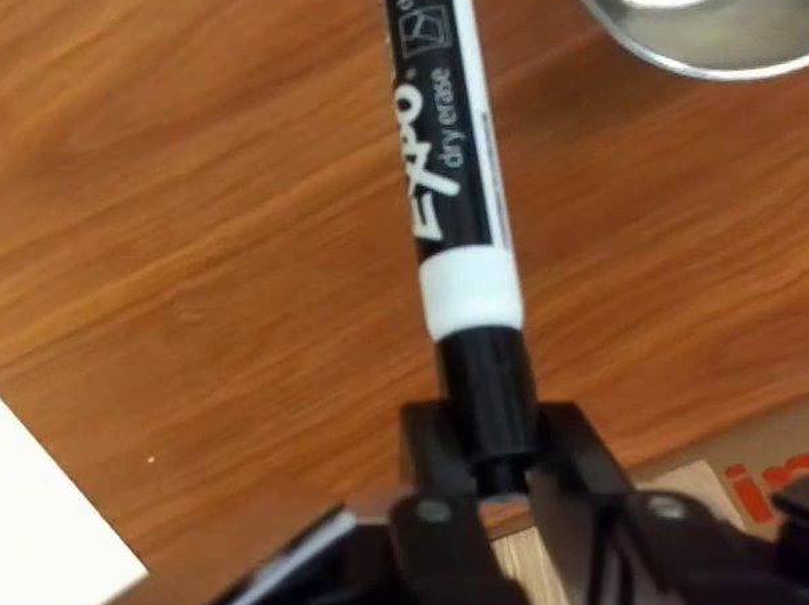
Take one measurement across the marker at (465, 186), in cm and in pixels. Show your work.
Physical size ≈ 1.6 cm
Edges: (407, 196), (501, 181)
Size in the image = √((501 - 407)² + (196 - 181)²) = 95 px
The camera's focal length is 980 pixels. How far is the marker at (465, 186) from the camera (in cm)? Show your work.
Depth = focal length × physical size / size in the image = 980 × 1.6 / 95 = 16.5 cm
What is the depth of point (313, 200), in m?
0.331
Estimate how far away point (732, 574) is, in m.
0.110
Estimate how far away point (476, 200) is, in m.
0.166
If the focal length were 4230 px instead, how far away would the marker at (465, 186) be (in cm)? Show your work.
Depth = focal length × physical size / size in the image = 4230 × 1.6 / 95 = 71.2 cm
